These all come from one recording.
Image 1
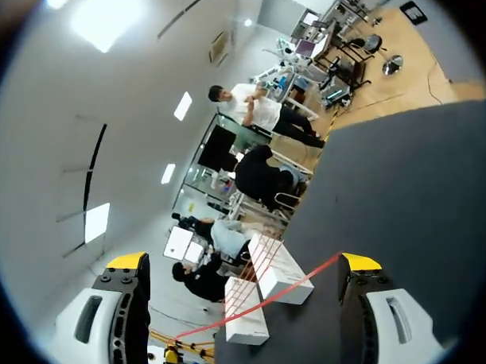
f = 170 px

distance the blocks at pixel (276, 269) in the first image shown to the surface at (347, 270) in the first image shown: 0.33 m
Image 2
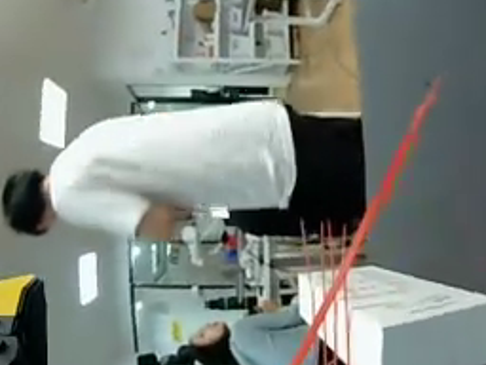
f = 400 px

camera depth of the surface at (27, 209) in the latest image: 1.11 m
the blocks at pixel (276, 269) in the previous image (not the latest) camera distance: 0.35 m
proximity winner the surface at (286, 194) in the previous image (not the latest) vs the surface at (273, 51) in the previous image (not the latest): the surface at (286, 194) in the previous image (not the latest)
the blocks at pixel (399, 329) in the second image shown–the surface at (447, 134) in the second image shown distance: 0.20 m
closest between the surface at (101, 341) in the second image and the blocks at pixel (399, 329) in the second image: the blocks at pixel (399, 329) in the second image
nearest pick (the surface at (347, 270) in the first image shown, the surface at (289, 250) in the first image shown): the surface at (347, 270) in the first image shown
